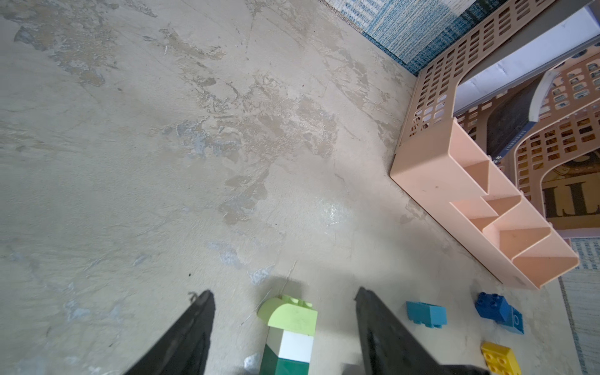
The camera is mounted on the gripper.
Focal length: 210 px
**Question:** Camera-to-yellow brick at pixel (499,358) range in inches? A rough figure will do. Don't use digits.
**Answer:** Twelve inches

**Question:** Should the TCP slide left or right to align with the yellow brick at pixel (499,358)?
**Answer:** Right

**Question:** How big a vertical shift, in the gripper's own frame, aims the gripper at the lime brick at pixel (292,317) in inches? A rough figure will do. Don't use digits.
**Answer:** Down: four inches

